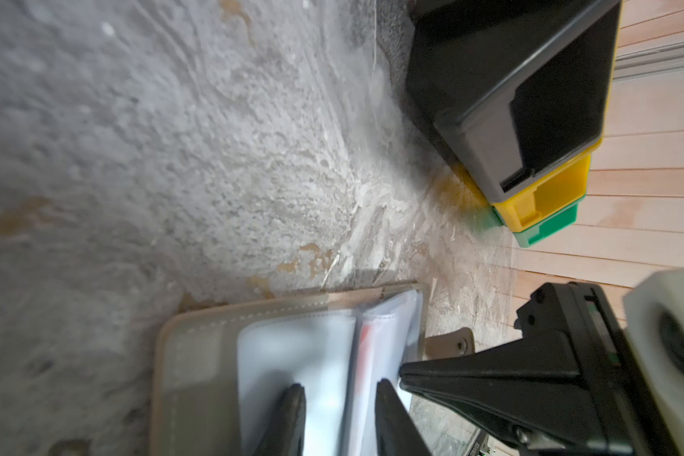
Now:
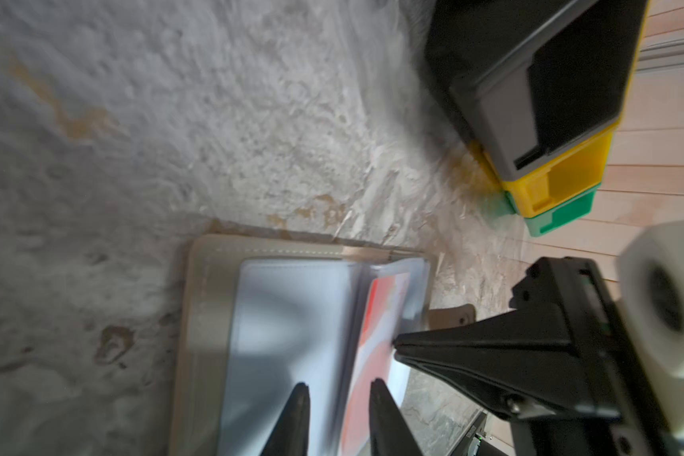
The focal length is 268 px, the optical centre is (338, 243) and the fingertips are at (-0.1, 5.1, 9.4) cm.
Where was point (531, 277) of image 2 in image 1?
[536, 301]
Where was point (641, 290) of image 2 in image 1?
[650, 332]
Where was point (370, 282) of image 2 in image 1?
[364, 328]
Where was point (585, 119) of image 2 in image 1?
[568, 141]
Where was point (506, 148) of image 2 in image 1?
[492, 174]
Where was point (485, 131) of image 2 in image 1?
[471, 160]
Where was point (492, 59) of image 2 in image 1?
[477, 94]
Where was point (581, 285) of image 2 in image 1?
[587, 313]
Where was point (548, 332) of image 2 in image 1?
[555, 364]
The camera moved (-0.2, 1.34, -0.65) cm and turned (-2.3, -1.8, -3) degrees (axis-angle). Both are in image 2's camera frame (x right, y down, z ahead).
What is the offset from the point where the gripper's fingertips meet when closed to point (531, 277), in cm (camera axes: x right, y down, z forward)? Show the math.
Same point in image 1: (536, 301)
Lens distortion: small
With the camera's turn undone = (536, 301) rotated by (2.3, 1.8, 3) degrees = (544, 302)
Shift in y = 302 - 277 = 25 px
Pixels from centre = 302 - 243 = 59 px
Depth = (focal length · move down - pixels from centre · move ahead) / shift = (268 · 1.34 - 59 · (-0.65)) / 25 = (359.12 - (-38.35)) / 25 = 397.47 / 25 = 15.9 cm
Right of the camera = (x - centre x) · depth / focal length = (531 - 338) · 15.9 / 268 = 11.5 cm
Down from the camera = (y - centre y) · depth / focal length = (277 - 243) · 15.9 / 268 = 2.0 cm
Offset = (right, down, depth) - fingertips = (11.5, 2.0, 15.9) - (-0.1, 5.1, 9.4) = (11.6, -3.1, 6.5) cm
Between the fingers? no
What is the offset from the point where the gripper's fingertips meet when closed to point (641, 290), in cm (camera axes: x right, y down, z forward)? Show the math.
Same point in image 1: (650, 332)
Lens distortion: small
With the camera's turn undone = (650, 332) rotated by (2.3, 1.8, 3) degrees = (661, 340)
Shift in y = 340 - 290 = 50 px
Pixels from centre = 340 - 243 = 97 px
Depth = (focal length · move down - pixels from centre · move ahead) / shift = (268 · 1.34 - 97 · (-0.65)) / 50 = (359.12 - (-63.05)) / 50 = 422.17 / 50 = 8.4 cm
Right of the camera = (x - centre x) · depth / focal length = (641 - 338) · 8.4 / 268 = 9.5 cm
Down from the camera = (y - centre y) · depth / focal length = (290 - 243) · 8.4 / 268 = 1.5 cm
Offset = (right, down, depth) - fingertips = (9.5, 1.5, 8.4) - (-0.1, 5.1, 9.4) = (9.6, -3.6, -1.0) cm
Between the fingers? no
